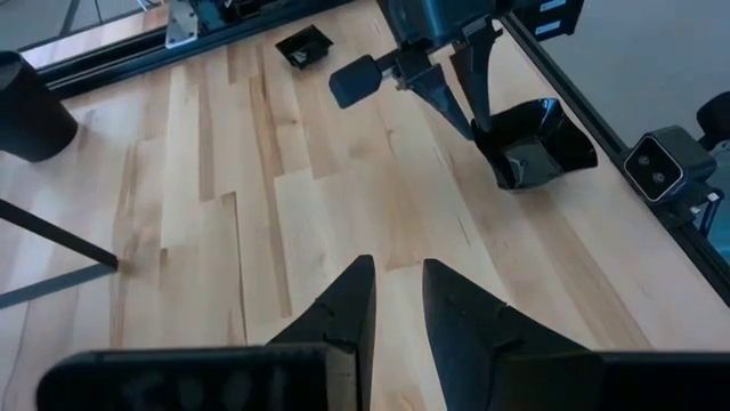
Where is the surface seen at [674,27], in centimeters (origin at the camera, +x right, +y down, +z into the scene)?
(120.3, -71.0, 143.5)

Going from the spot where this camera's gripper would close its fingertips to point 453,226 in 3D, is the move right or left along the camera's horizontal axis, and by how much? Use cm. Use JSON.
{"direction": "right", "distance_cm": 6.7}

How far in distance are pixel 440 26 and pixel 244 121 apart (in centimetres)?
28.5

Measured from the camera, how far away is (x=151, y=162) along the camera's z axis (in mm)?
449

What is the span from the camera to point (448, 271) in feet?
0.315

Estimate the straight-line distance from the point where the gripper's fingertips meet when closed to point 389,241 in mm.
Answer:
228

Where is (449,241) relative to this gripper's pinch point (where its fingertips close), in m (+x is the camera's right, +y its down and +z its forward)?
(0.062, 0.010, 0.217)

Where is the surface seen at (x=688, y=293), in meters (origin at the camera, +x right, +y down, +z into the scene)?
(0.238, 0.063, 0.272)

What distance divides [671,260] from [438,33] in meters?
0.250

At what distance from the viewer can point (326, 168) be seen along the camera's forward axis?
393 mm

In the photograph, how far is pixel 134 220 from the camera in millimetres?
407

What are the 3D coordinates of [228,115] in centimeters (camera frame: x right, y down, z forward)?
(-17.6, -11.7, 46.5)

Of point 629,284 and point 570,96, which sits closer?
point 629,284

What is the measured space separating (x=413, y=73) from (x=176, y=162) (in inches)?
12.32

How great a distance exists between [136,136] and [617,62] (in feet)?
5.350

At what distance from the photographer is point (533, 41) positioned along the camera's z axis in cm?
42.9

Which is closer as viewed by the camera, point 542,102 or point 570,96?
point 542,102

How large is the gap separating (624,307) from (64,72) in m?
0.784

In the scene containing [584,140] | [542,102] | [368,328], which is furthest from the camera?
[542,102]

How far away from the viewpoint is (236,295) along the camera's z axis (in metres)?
0.339

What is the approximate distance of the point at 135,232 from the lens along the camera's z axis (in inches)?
15.71

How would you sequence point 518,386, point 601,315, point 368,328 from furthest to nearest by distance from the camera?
point 601,315, point 368,328, point 518,386

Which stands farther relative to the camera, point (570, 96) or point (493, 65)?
point (493, 65)

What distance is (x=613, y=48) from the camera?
1.443m

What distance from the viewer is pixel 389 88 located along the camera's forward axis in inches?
17.09

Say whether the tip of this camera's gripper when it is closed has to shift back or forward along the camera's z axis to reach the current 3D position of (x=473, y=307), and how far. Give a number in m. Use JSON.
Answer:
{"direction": "back", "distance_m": 0.036}

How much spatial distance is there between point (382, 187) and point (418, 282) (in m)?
0.103
